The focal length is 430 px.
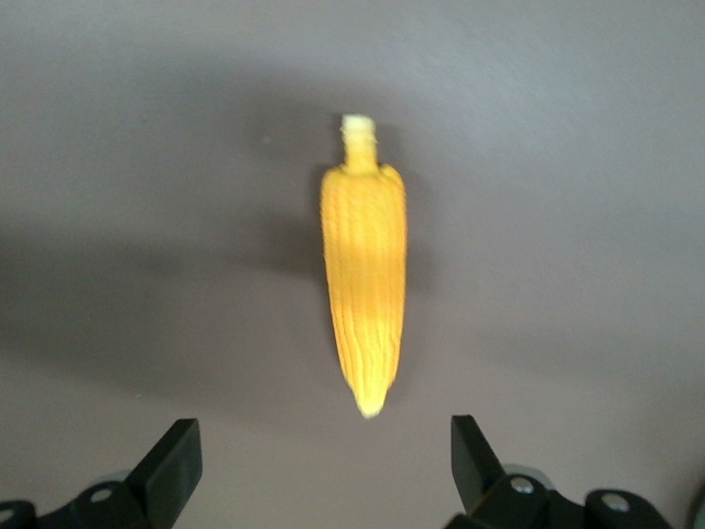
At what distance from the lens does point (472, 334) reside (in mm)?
305

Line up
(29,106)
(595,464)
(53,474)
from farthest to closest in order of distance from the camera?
1. (53,474)
2. (595,464)
3. (29,106)

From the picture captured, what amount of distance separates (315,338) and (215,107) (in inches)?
6.76

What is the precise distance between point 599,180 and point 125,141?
30.2 cm

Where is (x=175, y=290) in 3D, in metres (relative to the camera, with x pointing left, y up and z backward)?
(0.132, -0.018, -0.312)

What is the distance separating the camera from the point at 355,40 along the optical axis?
243mm

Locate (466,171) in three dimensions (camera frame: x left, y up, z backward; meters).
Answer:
(-0.069, 0.059, -0.264)

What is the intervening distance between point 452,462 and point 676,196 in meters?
0.227

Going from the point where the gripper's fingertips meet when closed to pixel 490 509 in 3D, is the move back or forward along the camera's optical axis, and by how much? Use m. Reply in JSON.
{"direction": "back", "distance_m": 0.071}

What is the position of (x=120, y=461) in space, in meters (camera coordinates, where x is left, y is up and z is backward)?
(0.212, -0.176, -0.381)

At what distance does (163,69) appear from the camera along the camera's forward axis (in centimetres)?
25.8

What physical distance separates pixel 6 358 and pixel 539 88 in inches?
17.56

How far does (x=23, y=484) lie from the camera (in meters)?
0.403

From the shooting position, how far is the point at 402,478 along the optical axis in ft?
1.183

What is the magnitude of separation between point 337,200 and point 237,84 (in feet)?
0.317

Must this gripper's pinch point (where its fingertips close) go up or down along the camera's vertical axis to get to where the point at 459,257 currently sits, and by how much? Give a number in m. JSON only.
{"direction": "up", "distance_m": 0.066}

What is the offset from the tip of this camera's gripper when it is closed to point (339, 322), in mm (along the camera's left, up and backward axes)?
(-1, 24, -108)

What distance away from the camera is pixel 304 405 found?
1.117 ft

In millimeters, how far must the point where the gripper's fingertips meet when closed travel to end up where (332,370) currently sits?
164

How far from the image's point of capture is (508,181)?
0.264 metres

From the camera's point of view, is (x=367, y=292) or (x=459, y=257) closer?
(x=367, y=292)

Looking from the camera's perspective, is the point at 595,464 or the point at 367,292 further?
the point at 595,464

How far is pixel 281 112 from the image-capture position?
261mm

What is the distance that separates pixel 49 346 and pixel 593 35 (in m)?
0.438

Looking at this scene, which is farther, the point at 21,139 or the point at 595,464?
the point at 595,464

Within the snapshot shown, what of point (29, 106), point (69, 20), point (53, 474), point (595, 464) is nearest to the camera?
point (69, 20)

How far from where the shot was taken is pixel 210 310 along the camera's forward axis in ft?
1.037
